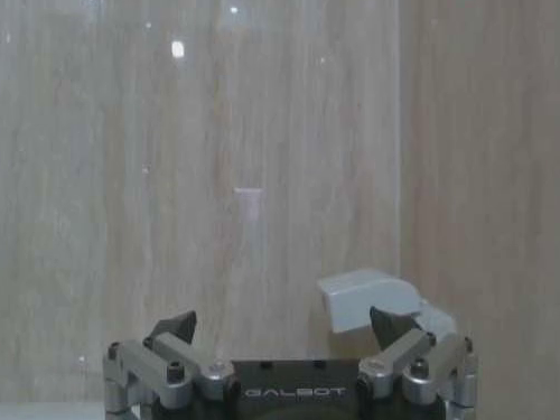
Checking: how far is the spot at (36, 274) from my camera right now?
~49.9cm
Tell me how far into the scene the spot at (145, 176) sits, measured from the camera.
~52.4cm
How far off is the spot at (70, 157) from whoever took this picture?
~51.5cm
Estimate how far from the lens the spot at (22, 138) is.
~51.0cm
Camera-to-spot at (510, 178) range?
~33.2cm
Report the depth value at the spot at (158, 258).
~51.9cm
